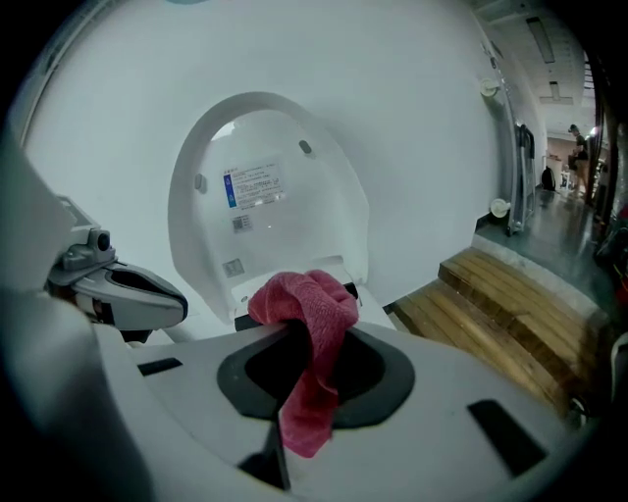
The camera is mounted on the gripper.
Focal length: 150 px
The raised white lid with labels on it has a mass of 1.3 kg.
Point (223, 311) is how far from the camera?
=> 336 millimetres
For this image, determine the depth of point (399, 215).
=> 529 millimetres
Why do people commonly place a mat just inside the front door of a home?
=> A mat allows people to wipe dirt and moisture from their shoes before walking further inside.
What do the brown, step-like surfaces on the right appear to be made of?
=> Wooden planks
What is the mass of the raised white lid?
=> The mass of the raised white lid is 1.3 kg.
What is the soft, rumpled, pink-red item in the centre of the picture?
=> It is a piece of cloth resembling a small towel.
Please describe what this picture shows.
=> The picture shows a crumpled pink-red cloth draped at the gripper in front of a raised white lid bearing labels, with brown steps and a corridor to the right.
